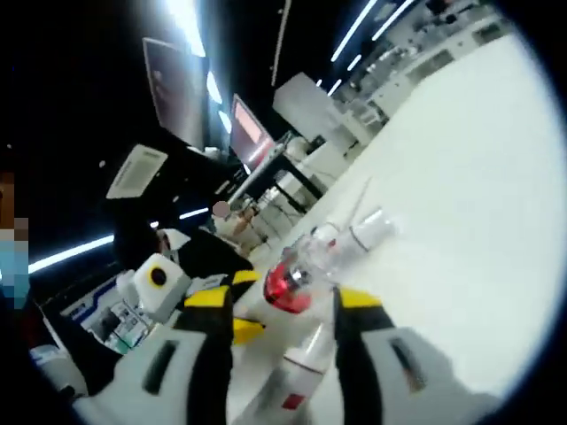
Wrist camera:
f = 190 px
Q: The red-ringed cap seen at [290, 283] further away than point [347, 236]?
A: no
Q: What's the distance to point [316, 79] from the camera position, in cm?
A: approx. 470.1 cm
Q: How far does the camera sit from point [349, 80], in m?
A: approx. 4.354 m
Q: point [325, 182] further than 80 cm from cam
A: yes
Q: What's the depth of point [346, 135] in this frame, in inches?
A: approx. 168.5 in
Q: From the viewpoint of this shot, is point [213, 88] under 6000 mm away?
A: yes
